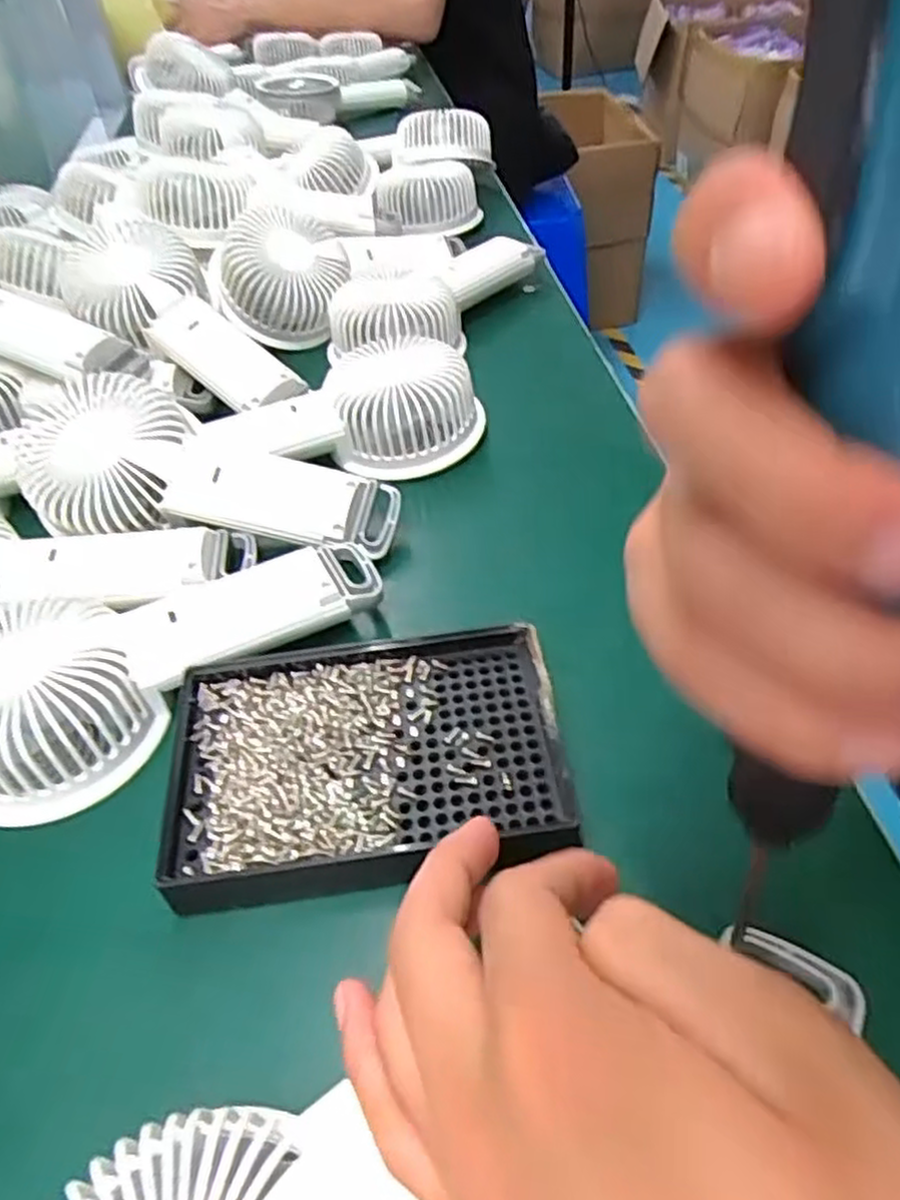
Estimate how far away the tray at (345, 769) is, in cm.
27.6
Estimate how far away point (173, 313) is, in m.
0.43
